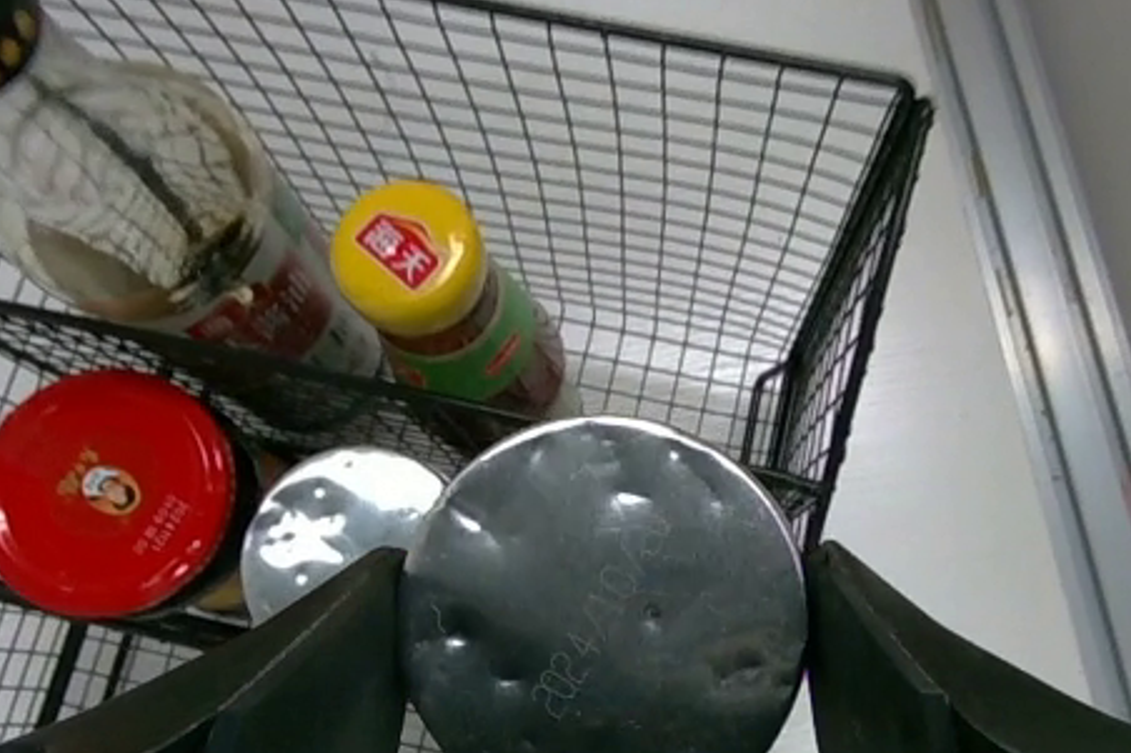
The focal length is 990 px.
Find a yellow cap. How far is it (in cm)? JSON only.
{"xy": [409, 261], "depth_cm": 21.1}
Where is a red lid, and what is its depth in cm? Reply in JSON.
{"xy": [103, 481], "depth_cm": 25.7}
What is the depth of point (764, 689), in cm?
13.2
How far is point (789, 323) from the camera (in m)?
0.449
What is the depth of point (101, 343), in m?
0.260
